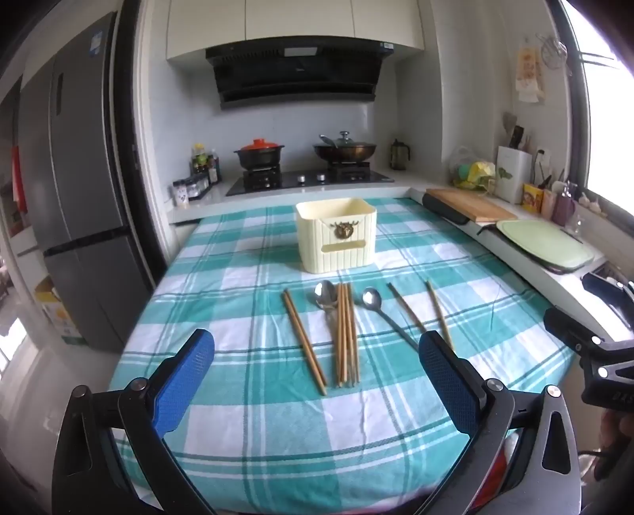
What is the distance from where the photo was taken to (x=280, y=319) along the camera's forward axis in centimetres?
41.2

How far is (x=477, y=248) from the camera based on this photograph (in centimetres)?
59.2

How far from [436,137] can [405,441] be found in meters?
1.24

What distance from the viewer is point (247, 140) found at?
1284 mm

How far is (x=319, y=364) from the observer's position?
0.33 meters

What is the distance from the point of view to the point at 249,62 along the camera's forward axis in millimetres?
893

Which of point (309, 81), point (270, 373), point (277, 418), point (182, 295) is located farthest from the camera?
point (309, 81)

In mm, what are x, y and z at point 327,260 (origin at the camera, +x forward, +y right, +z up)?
(520, 27, 3)

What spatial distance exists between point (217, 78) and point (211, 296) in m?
1.15

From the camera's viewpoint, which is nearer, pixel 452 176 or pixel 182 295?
pixel 182 295

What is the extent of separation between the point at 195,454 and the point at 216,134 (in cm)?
149.6

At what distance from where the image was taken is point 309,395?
28.2cm

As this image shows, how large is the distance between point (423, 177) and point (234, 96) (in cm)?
112.0

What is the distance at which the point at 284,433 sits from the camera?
0.23 meters

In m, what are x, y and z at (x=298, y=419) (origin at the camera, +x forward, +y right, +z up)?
(0.251, -0.020, -0.189)

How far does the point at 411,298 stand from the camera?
0.44 m

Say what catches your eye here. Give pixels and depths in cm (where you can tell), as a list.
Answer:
- cream utensil box (336,234): 49.0 cm
- fridge (75,185)
- teal checked tablecloth (253,415): 25.5 cm
- red-lidded pot (260,152): 102.9 cm
- wok (344,148): 101.9 cm

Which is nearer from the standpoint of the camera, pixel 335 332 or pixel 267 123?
pixel 335 332
